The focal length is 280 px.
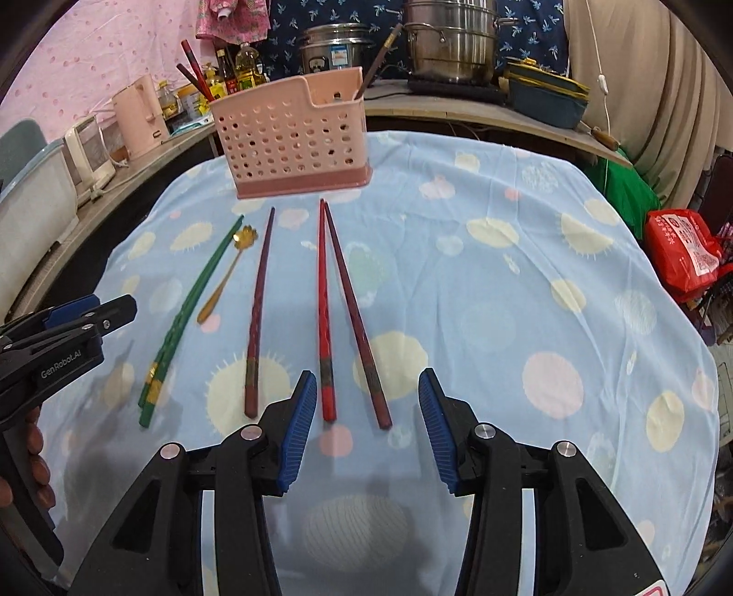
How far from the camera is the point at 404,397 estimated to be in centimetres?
15.7

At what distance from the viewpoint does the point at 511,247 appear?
22.3 centimetres

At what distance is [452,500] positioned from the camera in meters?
0.116

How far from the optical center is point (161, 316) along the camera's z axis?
0.215m

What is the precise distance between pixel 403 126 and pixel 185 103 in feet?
2.545

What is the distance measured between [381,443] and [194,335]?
16.6 centimetres

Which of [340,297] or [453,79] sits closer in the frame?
[340,297]

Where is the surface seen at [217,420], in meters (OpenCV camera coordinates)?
(-0.096, 0.071, 0.153)

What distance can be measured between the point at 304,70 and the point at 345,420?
1.010 m

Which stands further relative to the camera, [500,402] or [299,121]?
[299,121]

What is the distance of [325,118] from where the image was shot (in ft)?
0.837

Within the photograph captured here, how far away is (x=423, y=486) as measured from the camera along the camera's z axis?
123 mm

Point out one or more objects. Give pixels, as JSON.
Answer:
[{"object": "red bag", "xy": [687, 248]}]

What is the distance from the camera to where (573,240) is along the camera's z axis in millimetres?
217

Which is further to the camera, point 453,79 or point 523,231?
point 453,79

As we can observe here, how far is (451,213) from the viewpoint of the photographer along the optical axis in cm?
26.4

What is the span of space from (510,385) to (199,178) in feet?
1.740

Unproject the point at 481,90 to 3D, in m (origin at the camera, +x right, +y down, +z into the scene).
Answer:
(0.308, -0.592, 0.558)
